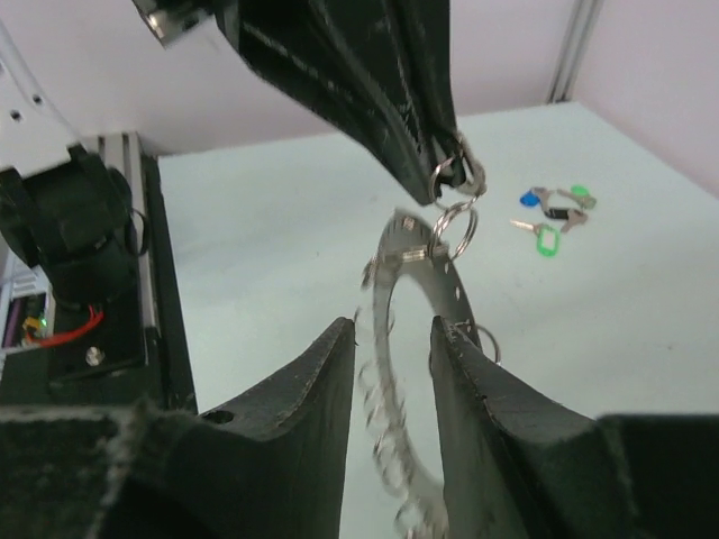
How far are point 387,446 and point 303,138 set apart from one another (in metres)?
0.476

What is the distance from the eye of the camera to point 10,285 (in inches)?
19.01

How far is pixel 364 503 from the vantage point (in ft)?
1.130

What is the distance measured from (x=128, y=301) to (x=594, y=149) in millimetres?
663

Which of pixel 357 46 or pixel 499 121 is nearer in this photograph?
pixel 357 46

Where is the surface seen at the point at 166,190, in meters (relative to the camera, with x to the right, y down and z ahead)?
(-0.233, -0.097, 0.607)

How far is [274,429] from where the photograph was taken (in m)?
0.067

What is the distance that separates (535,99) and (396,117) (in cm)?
86.7

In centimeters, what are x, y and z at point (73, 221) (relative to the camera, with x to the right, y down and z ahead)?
(-21.5, -3.6, 37.9)

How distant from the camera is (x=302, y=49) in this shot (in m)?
0.139

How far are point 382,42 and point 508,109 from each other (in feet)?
2.788

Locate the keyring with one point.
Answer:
[426,276]

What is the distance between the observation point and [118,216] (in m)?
0.402

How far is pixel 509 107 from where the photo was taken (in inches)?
34.58

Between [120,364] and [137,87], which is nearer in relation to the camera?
[120,364]

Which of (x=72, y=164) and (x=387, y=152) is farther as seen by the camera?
(x=72, y=164)

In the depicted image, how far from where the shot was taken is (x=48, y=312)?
45.9 centimetres

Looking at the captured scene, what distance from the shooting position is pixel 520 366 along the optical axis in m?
0.429
